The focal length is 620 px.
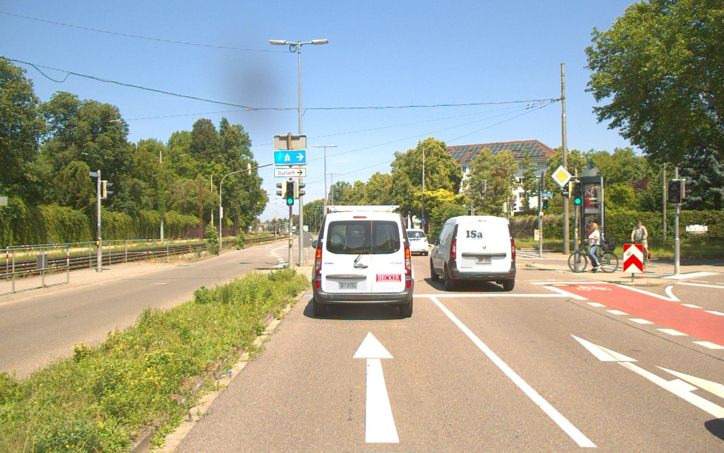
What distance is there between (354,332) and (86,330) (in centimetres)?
414

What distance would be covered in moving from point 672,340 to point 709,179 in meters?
50.8

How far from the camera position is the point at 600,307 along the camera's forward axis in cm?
1234

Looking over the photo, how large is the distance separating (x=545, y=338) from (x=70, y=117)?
62886 mm

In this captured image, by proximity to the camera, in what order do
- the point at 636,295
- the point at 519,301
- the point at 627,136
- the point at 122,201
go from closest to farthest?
the point at 519,301 < the point at 636,295 < the point at 627,136 < the point at 122,201

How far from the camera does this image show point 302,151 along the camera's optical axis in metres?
22.8

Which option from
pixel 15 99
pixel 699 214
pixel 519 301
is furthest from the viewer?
pixel 699 214

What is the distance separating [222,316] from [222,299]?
2.13m

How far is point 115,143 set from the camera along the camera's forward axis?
212ft

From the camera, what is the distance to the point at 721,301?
43.9 ft

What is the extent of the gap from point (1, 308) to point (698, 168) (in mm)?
56561

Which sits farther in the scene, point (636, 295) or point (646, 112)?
point (646, 112)

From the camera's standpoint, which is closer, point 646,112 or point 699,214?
point 646,112

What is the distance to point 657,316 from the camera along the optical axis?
1123cm

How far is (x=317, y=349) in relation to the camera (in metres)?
7.90

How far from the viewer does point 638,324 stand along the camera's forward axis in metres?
10.3

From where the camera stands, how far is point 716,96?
121ft

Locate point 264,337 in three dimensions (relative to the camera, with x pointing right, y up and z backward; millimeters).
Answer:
(-1362, -1477, -8729)

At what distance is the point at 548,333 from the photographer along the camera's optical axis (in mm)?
9326

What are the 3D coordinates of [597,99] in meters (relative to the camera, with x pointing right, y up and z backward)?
(14.26, 7.31, -37.59)

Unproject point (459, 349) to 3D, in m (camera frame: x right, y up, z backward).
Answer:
(1.25, -1.50, -8.03)

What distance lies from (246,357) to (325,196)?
49.9 meters
